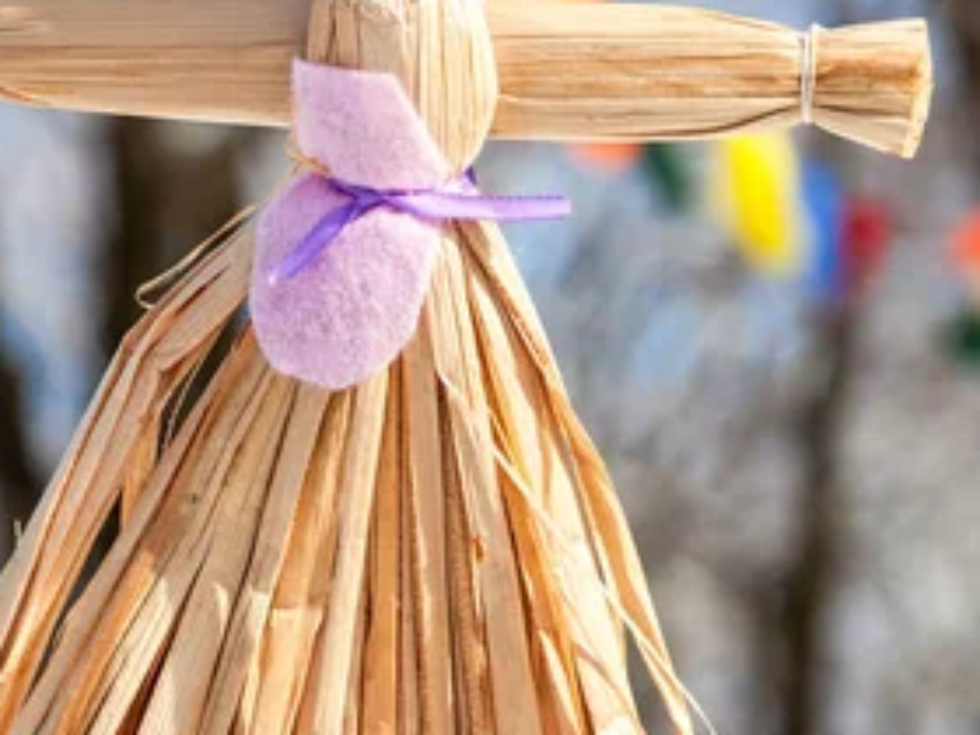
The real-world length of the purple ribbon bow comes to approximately 47 mm.
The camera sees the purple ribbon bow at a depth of 513 mm.
